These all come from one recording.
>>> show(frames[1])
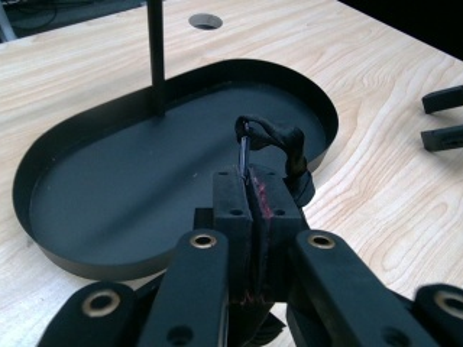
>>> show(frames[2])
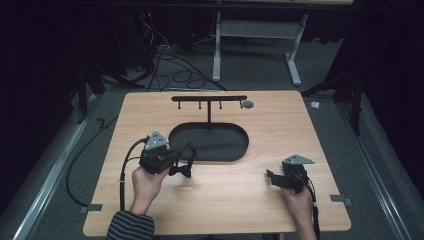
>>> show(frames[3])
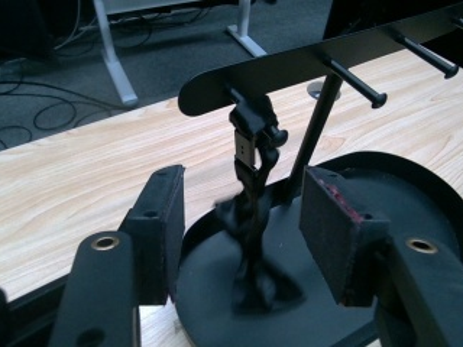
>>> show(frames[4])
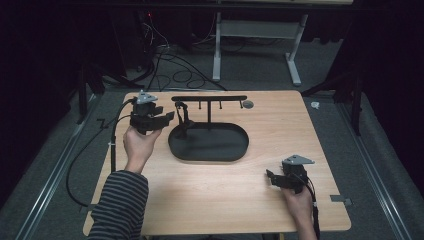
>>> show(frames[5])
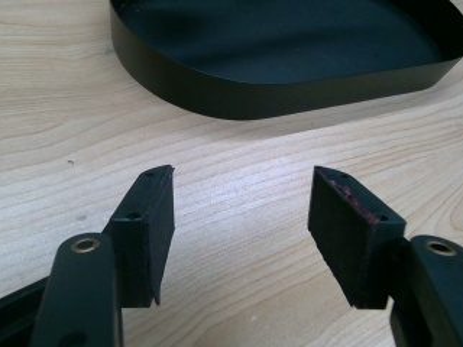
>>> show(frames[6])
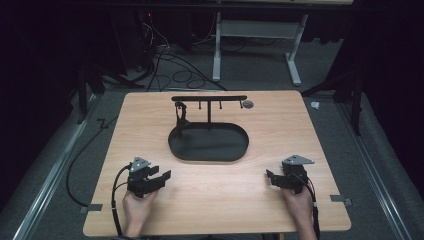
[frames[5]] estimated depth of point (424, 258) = 6.4 centimetres
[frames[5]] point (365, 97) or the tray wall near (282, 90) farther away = point (365, 97)
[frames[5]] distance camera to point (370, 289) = 7.6 centimetres
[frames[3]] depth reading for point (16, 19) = 120.2 centimetres
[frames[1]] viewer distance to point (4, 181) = 24.9 centimetres
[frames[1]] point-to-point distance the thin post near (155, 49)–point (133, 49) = 15.7 centimetres
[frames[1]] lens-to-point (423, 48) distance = 48.8 centimetres
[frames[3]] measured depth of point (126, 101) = 134.0 centimetres
